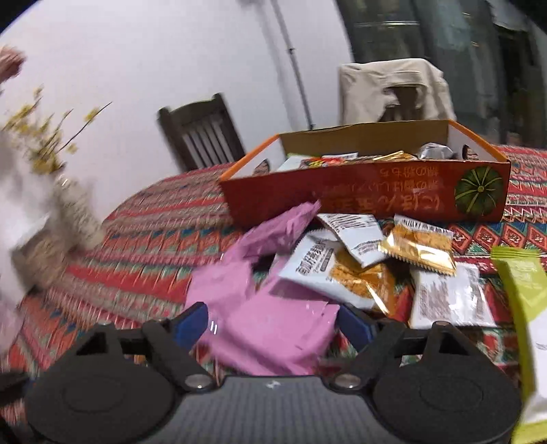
In the actual world, the point at 325,49 is how far from the point at 403,382?
A: 184.6 centimeters
B: 110.6 centimeters
C: 66.3 centimeters
D: 39.7 centimeters
A
i need the depth for the point at 118,401
A: 1.4 centimeters
B: 4.1 centimeters
C: 2.9 centimeters
D: 2.0 centimeters
B
Could you tell me how far apart the point at 465,315 and the point at 118,401 really are?
A: 11.5 centimeters
B: 17.4 centimeters
B
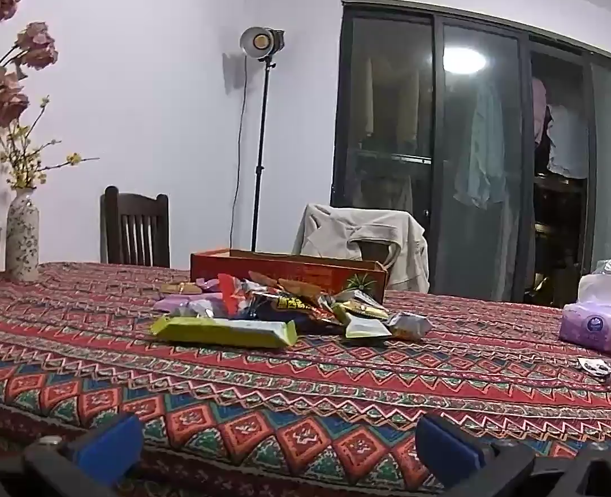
In the actual world, the point at 307,408 is how far from the point at 295,48?
A: 73.8 centimeters
B: 237.4 centimeters
C: 132.3 centimeters
B
i need the depth for the point at 293,165
A: 225.9 centimeters
B: 31.5 centimeters
C: 117.1 centimeters
D: 60.7 centimeters
A
Could you tell me how far apart the point at 293,165 and the point at 124,457 really are?
A: 221.7 centimeters
B: 544.7 centimeters
C: 853.8 centimeters
D: 347.5 centimeters
A
